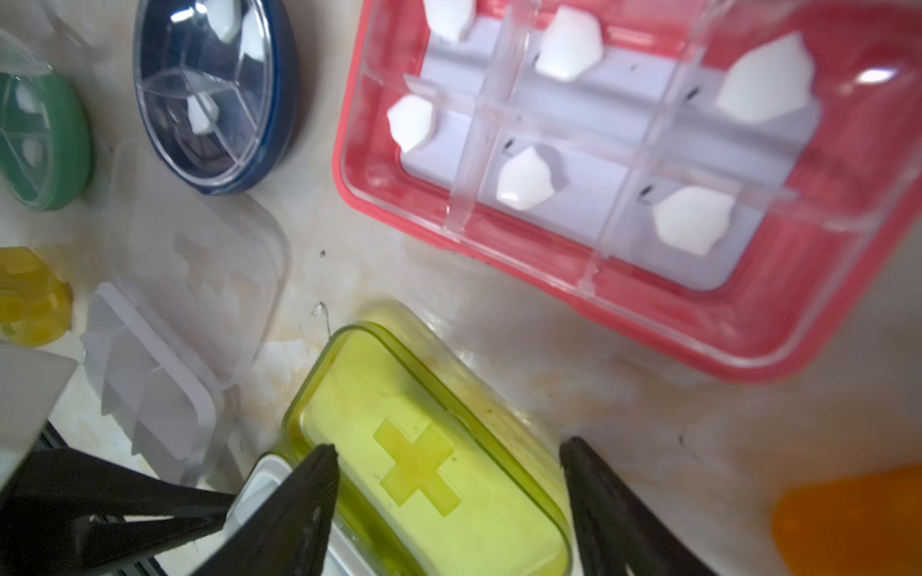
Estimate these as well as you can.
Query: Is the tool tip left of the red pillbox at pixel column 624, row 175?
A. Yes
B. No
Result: A. Yes
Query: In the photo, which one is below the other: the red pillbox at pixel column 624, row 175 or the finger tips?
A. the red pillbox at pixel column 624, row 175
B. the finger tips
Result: B. the finger tips
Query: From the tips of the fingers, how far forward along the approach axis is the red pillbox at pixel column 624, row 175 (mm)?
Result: 18 millimetres
